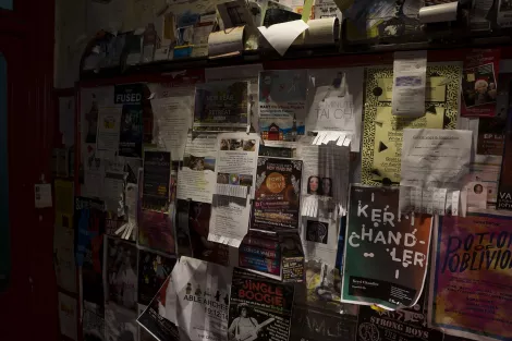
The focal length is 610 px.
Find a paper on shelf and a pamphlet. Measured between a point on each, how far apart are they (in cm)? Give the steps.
Paper on shelf: at (283, 34), depth ≈ 224.6 cm
Pamphlet: at (384, 247), depth ≈ 215.9 cm
Difference across the image ≈ 84.5 cm
Depth difference = 224.6 − 215.9 = 8.7 cm
Straight-line distance = √(difference across the image² + depth difference²) = √(84.5² + 8.7²) = 84.9 cm
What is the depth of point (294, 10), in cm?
232.6
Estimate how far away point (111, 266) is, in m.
3.089
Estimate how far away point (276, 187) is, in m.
2.364
